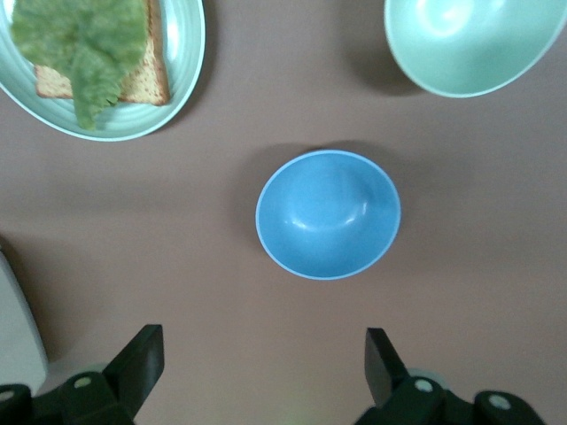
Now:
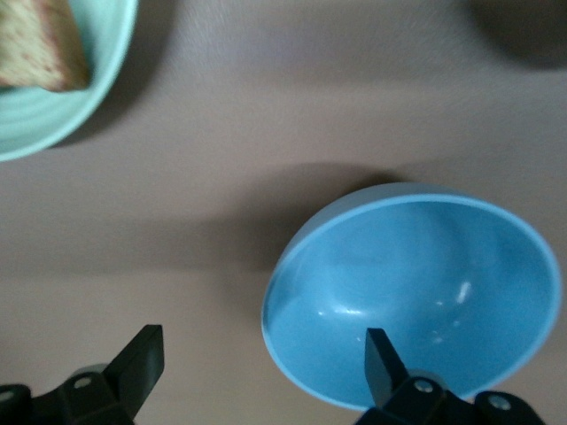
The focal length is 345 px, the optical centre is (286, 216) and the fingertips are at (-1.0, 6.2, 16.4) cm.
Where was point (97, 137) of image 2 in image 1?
[168, 130]
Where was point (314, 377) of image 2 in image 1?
[283, 258]
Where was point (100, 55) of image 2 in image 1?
[177, 88]
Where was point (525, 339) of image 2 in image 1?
[386, 238]
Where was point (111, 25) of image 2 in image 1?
[184, 75]
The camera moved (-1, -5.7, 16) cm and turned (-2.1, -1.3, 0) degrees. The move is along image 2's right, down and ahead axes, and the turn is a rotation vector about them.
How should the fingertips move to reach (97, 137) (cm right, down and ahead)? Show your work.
In image 1: (168, 130)
Lens distortion: small
Corrected for the turn = (168, 130) rotated by (2.1, 1.3, 0) degrees = (176, 117)
Shift in x = 176 − 97 = 79 px
Pixels from centre = 176 − 286 = -110 px
Depth = (focal length × move right − pixels from centre × move ahead) / shift = (345 × (-1) − (-110) × 16) / 79 = (-345 − (-1760)) / 79 = 1415 / 79 = 17.9 cm
Right of the camera ≈ -9.9 cm
Down from the camera ≈ -4.2 cm
Offset = (right, down, depth) − fingertips = (-9.9, -4.2, 17.9) − (-1.0, 6.2, 16.4) = (-8.9, -10.4, 1.5) cm
Is that point where the fingertips would close? no
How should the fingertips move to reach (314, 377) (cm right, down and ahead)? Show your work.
In image 1: (283, 258)
Lens distortion: small
Corrected for the turn = (283, 258) rotated by (2.1, 1.3, 0) degrees = (291, 245)
Shift in y = 245 − 377 = -132 px
Pixels from centre = 245 − 216 = 29 px
Depth = (focal length × move down − pixels from centre × move ahead) / shift = (345 × (-5.7) − 29 × 16) / (-132) = (-1966.5 − 464) / (-132) = -2430.5 / (-132) = 18.4 cm
Right of the camera = (x − centre x) × depth / focal length = (314 − 286) × 18.4 / 345 = 1.5 cm
Down from the camera = (y − centre y) × depth / focal length = (377 − 216) × 18.4 / 345 = 8.6 cm
Offset = (right, down, depth) − fingertips = (1.5, 8.6, 18.4) − (-1.0, 6.2, 16.4) = (2.5, 2.4, 2.0) cm
Is that point where the fingertips would close? no
